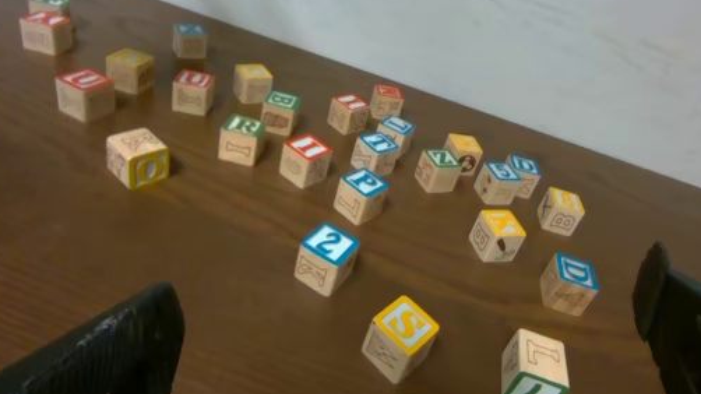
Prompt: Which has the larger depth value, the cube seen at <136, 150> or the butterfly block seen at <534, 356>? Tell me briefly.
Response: Farther: the cube

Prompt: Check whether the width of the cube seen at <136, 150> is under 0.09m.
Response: yes

